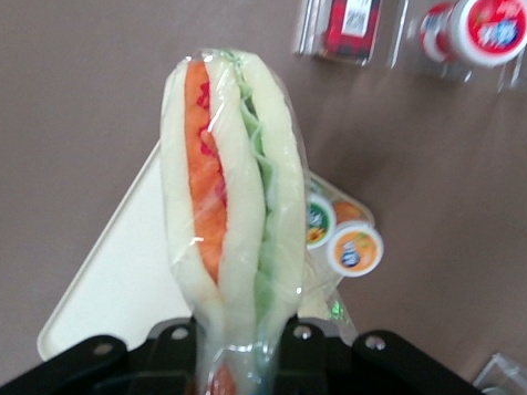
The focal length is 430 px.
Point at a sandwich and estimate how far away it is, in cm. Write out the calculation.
Pixel: (231, 155)
Endpoints: (168, 236), (306, 226)
Span in the image = √((306 − 168)² + (236 − 226)²) = 138 px
Actual span ≈ 4.3 cm
Distance from the camera = focal length × actual span / span in the image = 430 × 4.3 / 138 = 13.4 cm
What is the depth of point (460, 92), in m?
0.477
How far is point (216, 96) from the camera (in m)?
0.149
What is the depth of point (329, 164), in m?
0.490
